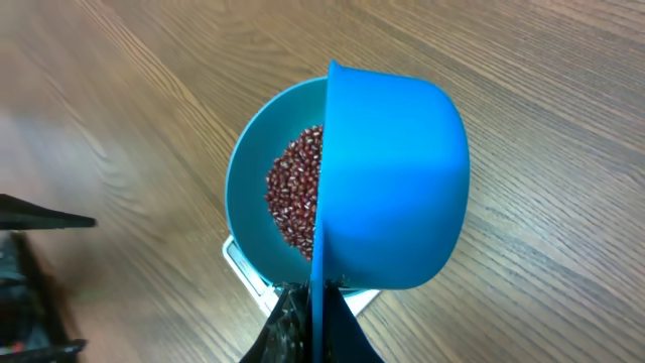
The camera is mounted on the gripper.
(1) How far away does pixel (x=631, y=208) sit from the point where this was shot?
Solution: ~25.0 centimeters
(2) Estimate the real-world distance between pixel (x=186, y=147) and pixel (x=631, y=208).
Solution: ~46.0 centimeters
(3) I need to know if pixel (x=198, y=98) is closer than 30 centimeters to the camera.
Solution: No
